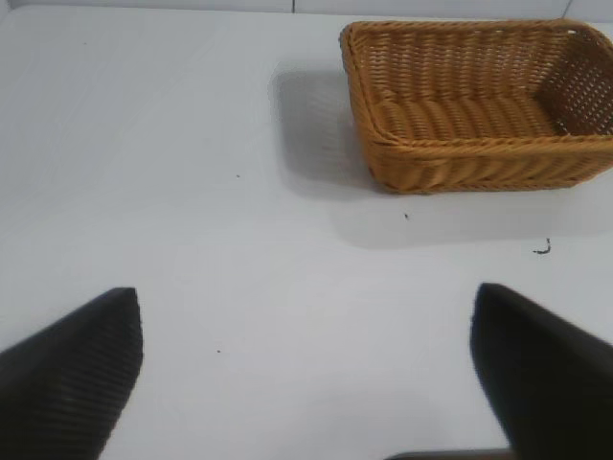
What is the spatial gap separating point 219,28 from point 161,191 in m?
0.26

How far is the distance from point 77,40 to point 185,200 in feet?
0.87

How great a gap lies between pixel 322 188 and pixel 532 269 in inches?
7.38

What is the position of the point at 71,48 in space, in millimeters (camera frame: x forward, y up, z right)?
(534, 181, -258)

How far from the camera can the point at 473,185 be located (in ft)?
1.44

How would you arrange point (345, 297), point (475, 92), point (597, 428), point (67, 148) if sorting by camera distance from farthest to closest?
point (475, 92), point (67, 148), point (345, 297), point (597, 428)

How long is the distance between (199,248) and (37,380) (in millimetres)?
313

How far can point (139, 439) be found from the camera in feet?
1.00

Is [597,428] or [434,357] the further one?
[434,357]

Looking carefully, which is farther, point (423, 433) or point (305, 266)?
point (305, 266)

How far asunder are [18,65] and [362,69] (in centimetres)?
34.9

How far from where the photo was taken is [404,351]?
0.35 metres

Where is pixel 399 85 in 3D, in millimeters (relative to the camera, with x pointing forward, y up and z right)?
(510, 135, 90)

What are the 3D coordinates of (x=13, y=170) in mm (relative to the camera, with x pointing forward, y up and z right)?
(420, 40, -252)

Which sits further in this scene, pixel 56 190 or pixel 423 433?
pixel 56 190

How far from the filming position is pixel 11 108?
46.6 centimetres

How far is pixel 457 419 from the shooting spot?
331mm

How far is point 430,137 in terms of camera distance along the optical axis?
478 millimetres

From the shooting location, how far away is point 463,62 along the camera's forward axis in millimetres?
501

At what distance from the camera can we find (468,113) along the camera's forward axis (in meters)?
0.50

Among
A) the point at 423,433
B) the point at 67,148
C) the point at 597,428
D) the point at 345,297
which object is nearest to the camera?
the point at 597,428

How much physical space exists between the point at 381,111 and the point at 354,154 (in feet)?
0.20

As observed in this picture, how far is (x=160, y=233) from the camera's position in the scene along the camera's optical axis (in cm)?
39.5
